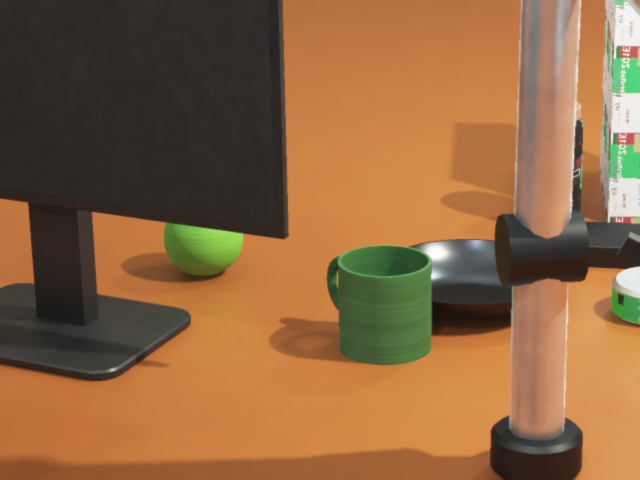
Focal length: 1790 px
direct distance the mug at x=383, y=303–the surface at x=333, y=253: 0.31 meters.
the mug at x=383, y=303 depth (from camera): 1.62 meters.
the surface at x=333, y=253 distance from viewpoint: 1.92 meters.
